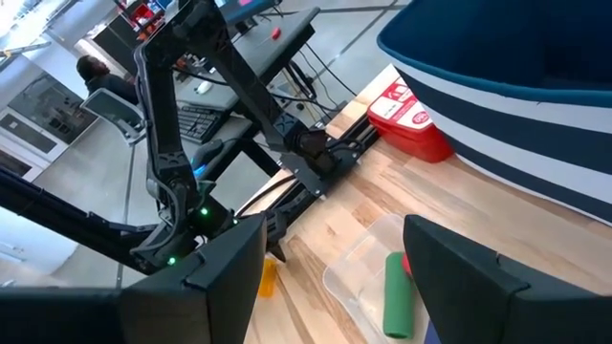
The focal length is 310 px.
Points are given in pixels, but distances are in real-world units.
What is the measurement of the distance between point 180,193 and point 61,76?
569.8 cm

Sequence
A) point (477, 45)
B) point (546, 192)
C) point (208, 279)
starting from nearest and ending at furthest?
1. point (208, 279)
2. point (546, 192)
3. point (477, 45)

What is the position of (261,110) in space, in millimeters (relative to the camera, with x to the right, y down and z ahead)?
(-78, -108, 534)

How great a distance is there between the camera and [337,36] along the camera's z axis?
3338 mm

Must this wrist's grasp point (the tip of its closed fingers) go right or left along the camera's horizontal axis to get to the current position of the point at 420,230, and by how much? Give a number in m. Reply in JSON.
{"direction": "right", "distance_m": 0.023}

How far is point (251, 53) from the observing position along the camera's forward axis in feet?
3.612

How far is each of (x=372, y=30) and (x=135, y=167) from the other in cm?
348.8

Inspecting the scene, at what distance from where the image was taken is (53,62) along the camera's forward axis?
14.899 ft

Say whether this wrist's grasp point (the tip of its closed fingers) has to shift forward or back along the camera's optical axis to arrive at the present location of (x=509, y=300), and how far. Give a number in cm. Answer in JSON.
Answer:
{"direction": "back", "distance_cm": 5.1}

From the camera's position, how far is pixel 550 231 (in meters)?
0.379

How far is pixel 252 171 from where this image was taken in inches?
100.00

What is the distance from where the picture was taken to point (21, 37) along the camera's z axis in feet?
14.070

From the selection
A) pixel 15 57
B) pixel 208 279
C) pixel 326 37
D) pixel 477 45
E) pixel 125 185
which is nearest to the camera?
pixel 208 279

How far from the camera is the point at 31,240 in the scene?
11.394 ft

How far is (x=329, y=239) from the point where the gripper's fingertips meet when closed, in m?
0.477

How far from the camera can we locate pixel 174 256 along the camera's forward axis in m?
0.460

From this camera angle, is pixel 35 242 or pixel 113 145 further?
pixel 113 145

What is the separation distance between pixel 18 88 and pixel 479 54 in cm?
617.6

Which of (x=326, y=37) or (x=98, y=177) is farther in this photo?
(x=98, y=177)

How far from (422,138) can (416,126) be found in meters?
0.021

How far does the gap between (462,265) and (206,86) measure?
4.074 ft

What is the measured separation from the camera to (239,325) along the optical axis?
79mm

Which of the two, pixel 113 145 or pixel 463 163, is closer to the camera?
pixel 463 163

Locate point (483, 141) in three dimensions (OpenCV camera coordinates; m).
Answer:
(0.205, -0.036, 0.359)

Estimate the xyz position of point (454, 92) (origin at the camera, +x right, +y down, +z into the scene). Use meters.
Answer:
(0.141, -0.077, 0.295)

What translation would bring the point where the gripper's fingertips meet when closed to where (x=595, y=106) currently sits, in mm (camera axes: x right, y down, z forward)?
(169, -60, 83)

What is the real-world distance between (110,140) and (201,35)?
233.21 inches
